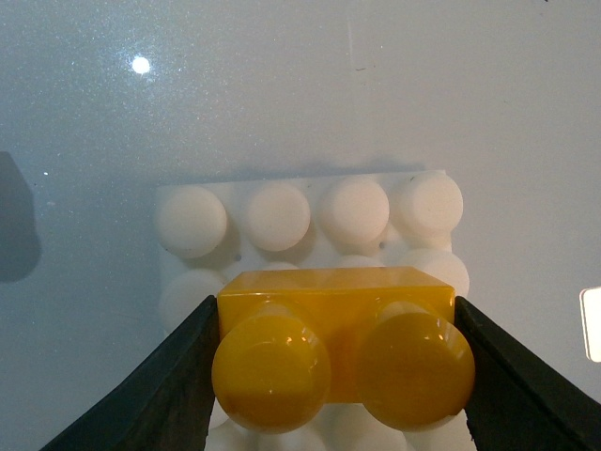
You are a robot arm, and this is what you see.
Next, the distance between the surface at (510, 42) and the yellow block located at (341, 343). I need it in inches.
~6.8 inches
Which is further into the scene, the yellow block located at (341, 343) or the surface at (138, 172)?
The surface at (138, 172).
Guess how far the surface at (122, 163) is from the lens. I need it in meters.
The camera is 0.158 meters from the surface at (122, 163).
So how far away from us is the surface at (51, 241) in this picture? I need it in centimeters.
It's 15.4 centimeters away.
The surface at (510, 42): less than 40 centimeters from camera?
Yes
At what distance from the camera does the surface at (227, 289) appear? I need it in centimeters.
Approximately 9.5 centimeters.
